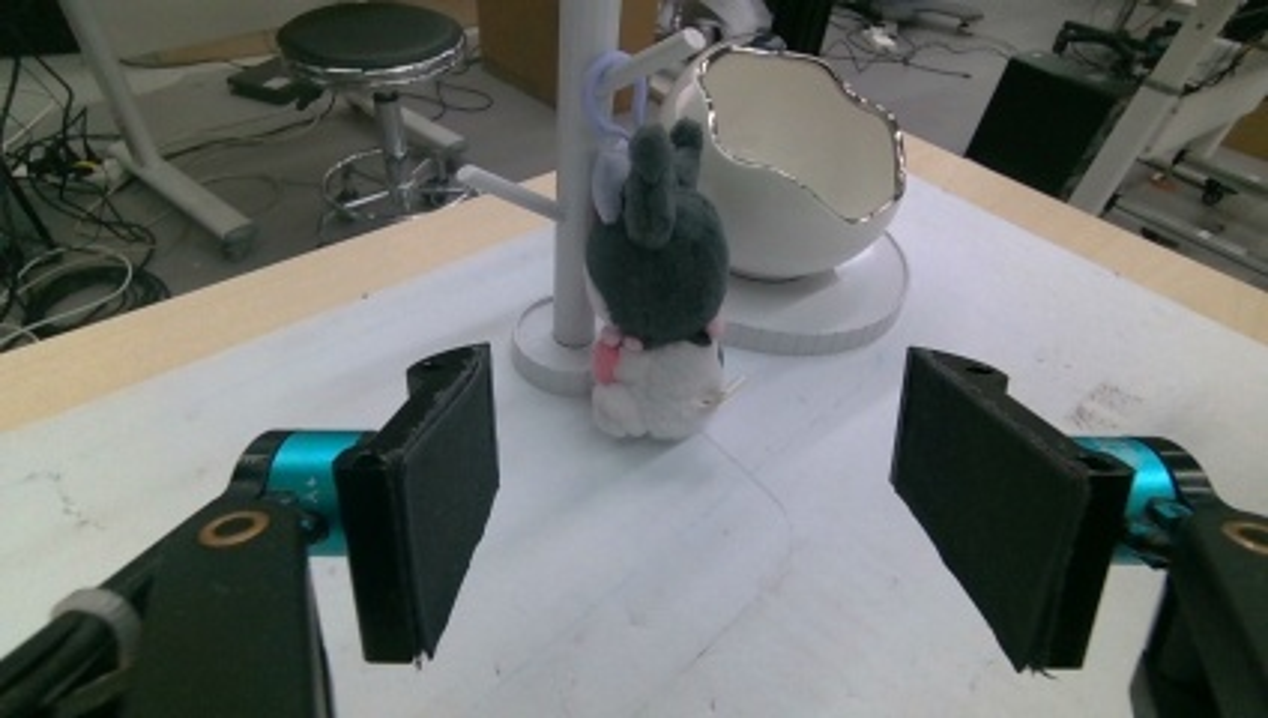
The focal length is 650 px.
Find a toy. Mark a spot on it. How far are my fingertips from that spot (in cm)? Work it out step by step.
Where the fingertips would meet: at (689, 402), depth ≈ 11.4 cm
Toy: at (659, 240), depth ≈ 22.7 cm
Ahead = object depth − fingertip depth = 22.7 − 11.4 = 11.3 cm
Right of the fingertips ≈ -0.1 cm
Down from the fingertips ≈ -4.9 cm
Distance = √(ahead² + right² + down²) = √(11.3² + (-0.1)² + (-4.9)²) = 12.3 cm
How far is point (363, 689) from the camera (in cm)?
20.2
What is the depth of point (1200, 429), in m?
0.327
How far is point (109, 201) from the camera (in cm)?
137.1
